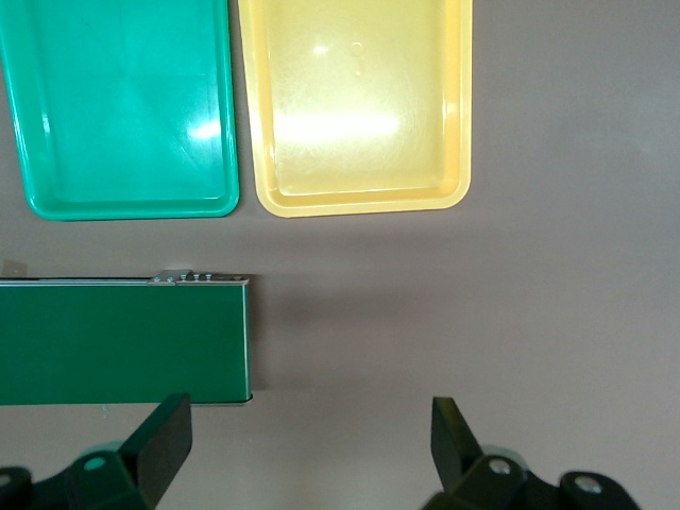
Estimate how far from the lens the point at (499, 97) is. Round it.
~52 centimetres
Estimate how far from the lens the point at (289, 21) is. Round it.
~48 centimetres
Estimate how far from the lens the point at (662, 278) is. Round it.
~58 centimetres
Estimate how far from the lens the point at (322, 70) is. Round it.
~50 centimetres
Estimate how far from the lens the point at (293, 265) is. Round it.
~54 centimetres
